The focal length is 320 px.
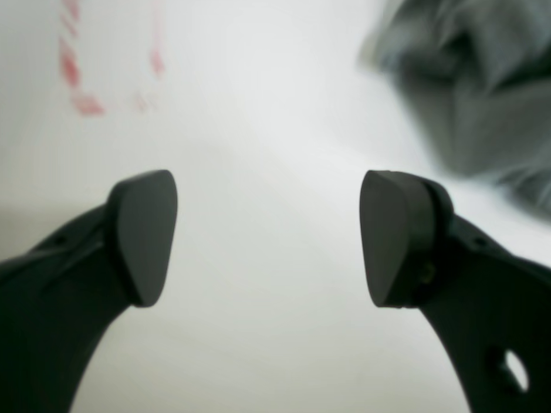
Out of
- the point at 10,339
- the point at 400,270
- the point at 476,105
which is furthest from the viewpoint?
the point at 476,105

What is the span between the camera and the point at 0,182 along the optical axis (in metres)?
0.25

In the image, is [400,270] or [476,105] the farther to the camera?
[476,105]

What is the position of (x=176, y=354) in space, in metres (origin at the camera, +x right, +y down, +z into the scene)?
(-0.067, 0.100, 0.214)

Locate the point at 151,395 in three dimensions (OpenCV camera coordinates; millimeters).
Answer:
(-83, 127, 211)

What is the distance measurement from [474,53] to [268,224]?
16.4cm

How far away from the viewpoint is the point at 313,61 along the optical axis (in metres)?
0.24

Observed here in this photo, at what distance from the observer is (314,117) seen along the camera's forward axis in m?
0.23

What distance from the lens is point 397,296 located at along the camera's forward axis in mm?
83

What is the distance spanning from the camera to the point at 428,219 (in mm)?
74

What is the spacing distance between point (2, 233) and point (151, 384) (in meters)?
0.16

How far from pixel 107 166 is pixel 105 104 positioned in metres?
0.05

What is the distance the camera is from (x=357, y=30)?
0.798 ft

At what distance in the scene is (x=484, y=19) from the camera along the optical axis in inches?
6.58

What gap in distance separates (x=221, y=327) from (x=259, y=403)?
0.177ft

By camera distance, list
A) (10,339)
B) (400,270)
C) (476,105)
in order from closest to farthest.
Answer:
(10,339) < (400,270) < (476,105)

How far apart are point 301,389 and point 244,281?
0.260ft

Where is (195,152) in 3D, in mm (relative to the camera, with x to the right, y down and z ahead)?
(-59, -40, 237)

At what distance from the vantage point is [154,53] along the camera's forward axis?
255mm

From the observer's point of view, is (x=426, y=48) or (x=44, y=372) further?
(x=426, y=48)

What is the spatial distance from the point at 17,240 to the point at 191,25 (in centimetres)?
21.2

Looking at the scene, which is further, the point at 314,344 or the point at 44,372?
the point at 314,344

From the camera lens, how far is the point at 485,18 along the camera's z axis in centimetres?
16.7
